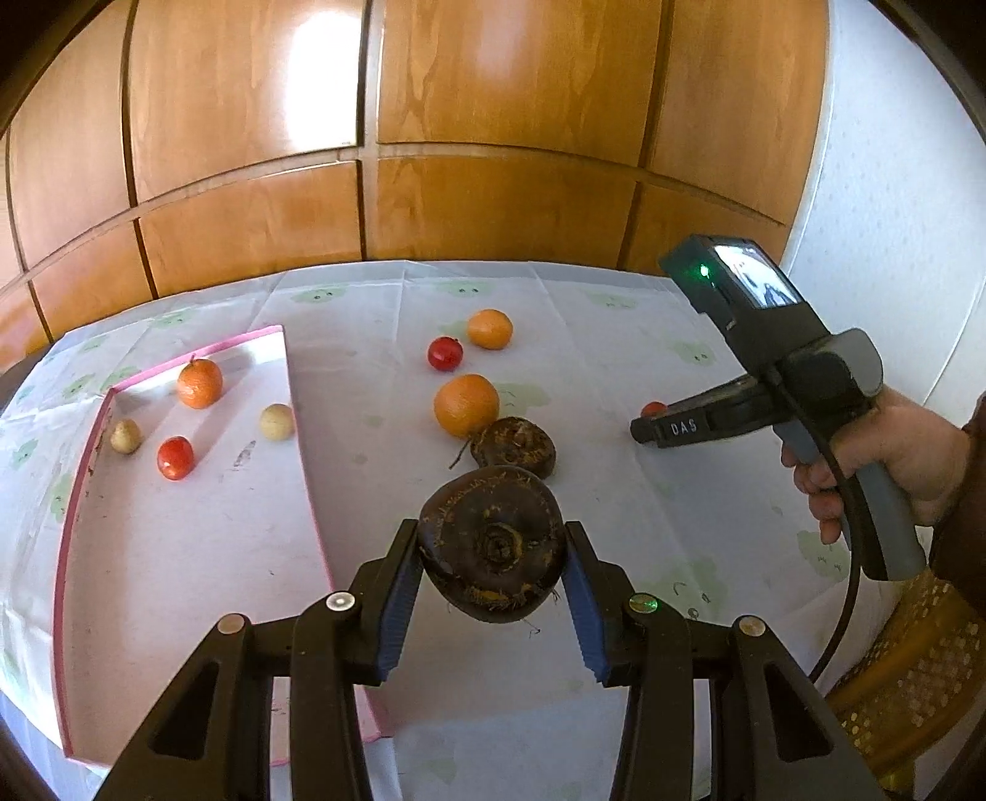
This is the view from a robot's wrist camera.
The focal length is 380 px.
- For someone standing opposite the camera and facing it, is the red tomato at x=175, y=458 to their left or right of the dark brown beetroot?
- right
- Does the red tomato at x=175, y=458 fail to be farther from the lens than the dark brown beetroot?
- no
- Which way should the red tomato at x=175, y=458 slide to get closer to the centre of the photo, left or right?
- right
